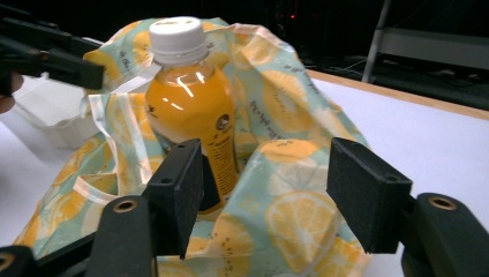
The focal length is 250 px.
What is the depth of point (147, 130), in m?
0.174
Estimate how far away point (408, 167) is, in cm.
26.8
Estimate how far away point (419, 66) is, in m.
1.755
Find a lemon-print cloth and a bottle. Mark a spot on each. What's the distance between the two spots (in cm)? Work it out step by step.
Lemon-print cloth: at (279, 233), depth ≈ 13.9 cm
Bottle: at (189, 104), depth ≈ 14.3 cm
Difference in the image plane ≈ 8.8 cm
Depth difference = 14.3 − 13.9 = 0.4 cm
Total distance = √(difference in the image plane² + depth difference²) = √(8.8² + 0.4²) = 8.8 cm
